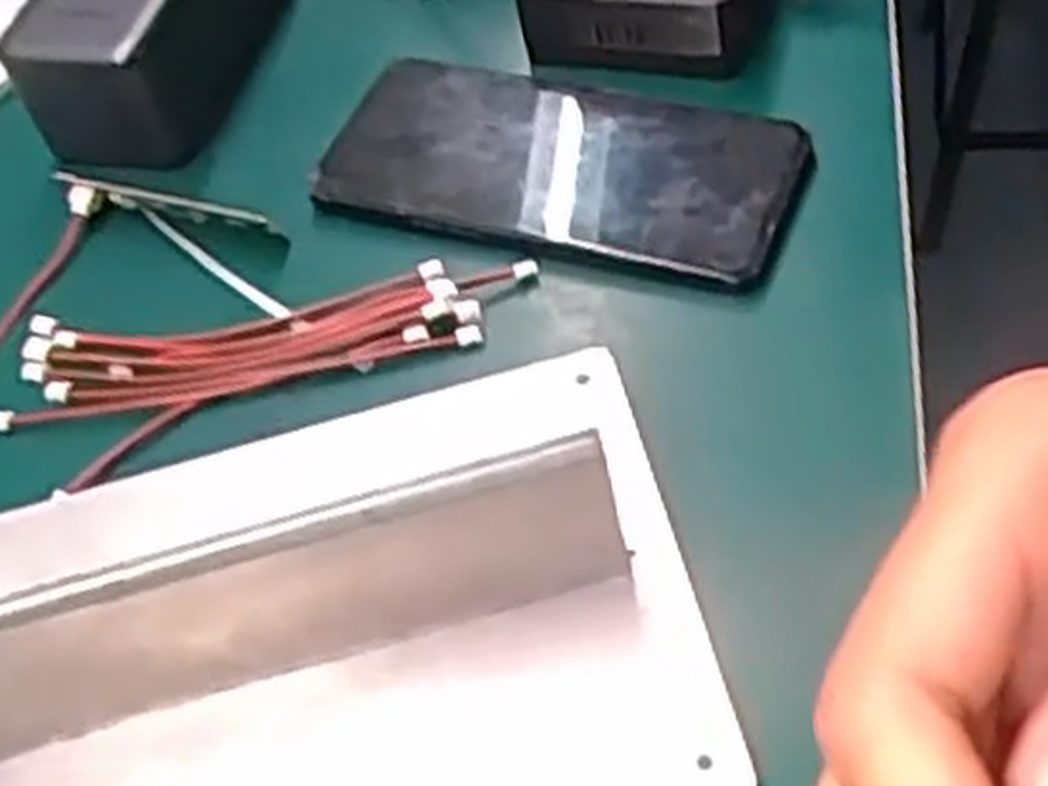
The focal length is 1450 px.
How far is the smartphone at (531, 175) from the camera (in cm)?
48.0
